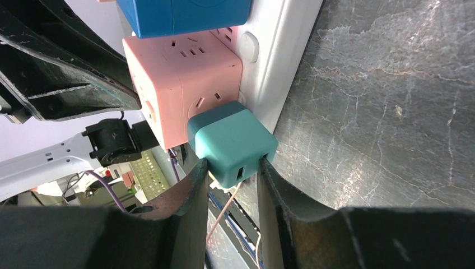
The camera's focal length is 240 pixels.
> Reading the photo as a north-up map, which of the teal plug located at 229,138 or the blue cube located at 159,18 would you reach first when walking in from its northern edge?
The blue cube
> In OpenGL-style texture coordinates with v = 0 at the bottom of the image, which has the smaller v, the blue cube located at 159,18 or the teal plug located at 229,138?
The teal plug
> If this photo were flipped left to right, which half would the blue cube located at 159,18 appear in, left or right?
Right
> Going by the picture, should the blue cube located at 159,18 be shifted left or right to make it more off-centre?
Left
